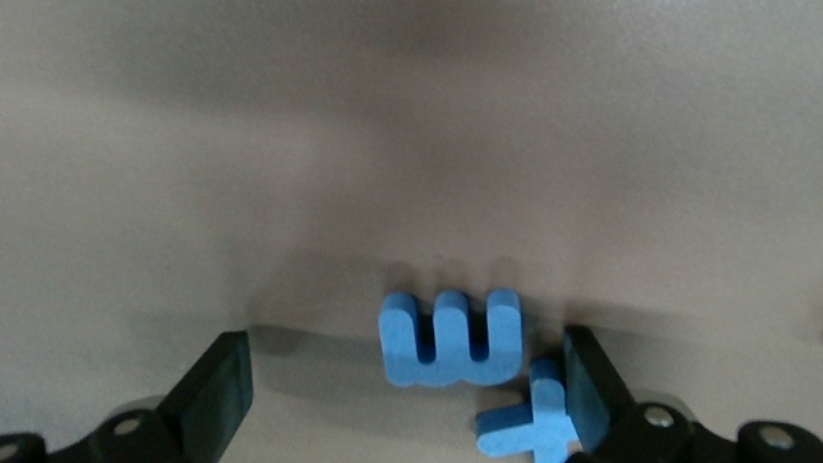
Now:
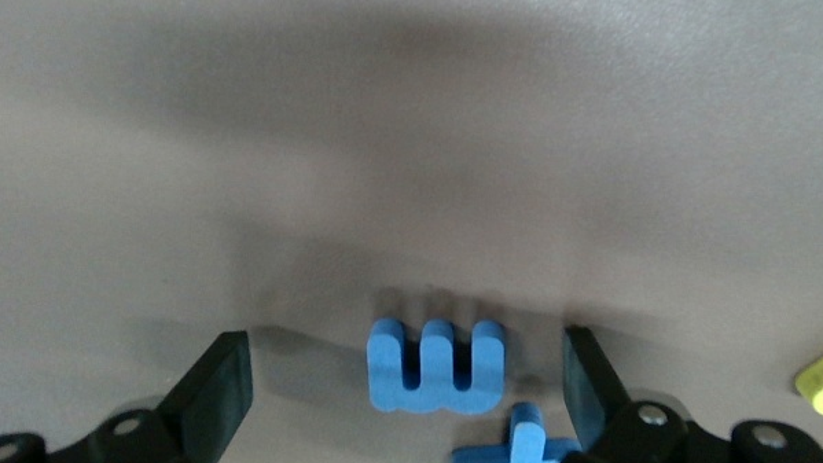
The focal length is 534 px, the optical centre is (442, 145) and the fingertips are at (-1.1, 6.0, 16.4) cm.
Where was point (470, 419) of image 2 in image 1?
[490, 387]
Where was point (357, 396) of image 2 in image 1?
[373, 373]
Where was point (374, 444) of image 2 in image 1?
[395, 418]
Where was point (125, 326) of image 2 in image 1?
[125, 321]
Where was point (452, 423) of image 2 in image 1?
[473, 392]
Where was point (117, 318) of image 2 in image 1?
[117, 313]
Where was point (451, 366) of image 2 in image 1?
[466, 339]
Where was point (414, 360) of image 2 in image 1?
[428, 334]
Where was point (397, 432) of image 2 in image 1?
[418, 404]
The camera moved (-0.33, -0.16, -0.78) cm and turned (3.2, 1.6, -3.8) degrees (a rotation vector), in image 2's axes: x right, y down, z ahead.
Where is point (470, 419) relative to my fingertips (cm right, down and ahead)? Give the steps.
In image 1: (490, 387)
Lens distortion: small
With the camera's turn undone = (490, 387) rotated by (-3.2, -1.6, 3.8) degrees = (459, 426)
Shift in x = 459 − 470 = -11 px
Pixels from centre = 459 − 442 = 17 px
Depth = (focal length × move right − pixels from centre × move ahead) ÷ shift = (534 × (-0.33) − 17 × (-0.78)) ÷ (-11) = (-176.22 − (-13.26)) ÷ (-11) = -162.96 ÷ (-11) = 14.8 cm
Right of the camera = (x − centre x) × depth ÷ focal length = (470 − 442) × 14.8 ÷ 534 = 0.8 cm
Down from the camera = (y − centre y) × depth ÷ focal length = (419 − 145) × 14.8 ÷ 534 = 7.6 cm
Offset = (right, down, depth) − fingertips = (0.8, 7.6, 14.8) − (-1.1, 6.0, 16.4) = (1.9, 1.6, -1.6) cm
Between the fingers? maybe
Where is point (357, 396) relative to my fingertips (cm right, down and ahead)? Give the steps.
In image 1: (373, 373)
Lens distortion: small
With the camera's turn undone = (373, 373) rotated by (-3.2, -1.6, 3.8) degrees = (339, 404)
Shift in x = 339 − 357 = -18 px
Pixels from centre = 339 − 442 = -103 px
Depth = (focal length × move right − pixels from centre × move ahead) ÷ shift = (534 × (-0.33) − (-103) × (-0.78)) ÷ (-18) = (-176.22 − 80.34) ÷ (-18) = -256.56 ÷ (-18) = 14.3 cm
Right of the camera = (x − centre x) × depth ÷ focal length = (357 − 442) × 14.3 ÷ 534 = -2.3 cm
Down from the camera = (y − centre y) × depth ÷ focal length = (396 − 145) × 14.3 ÷ 534 = 6.7 cm
Offset = (right, down, depth) − fingertips = (-2.3, 6.7, 14.3) − (-1.1, 6.0, 16.4) = (-1.2, 0.7, -2.1) cm
Between the fingers? yes
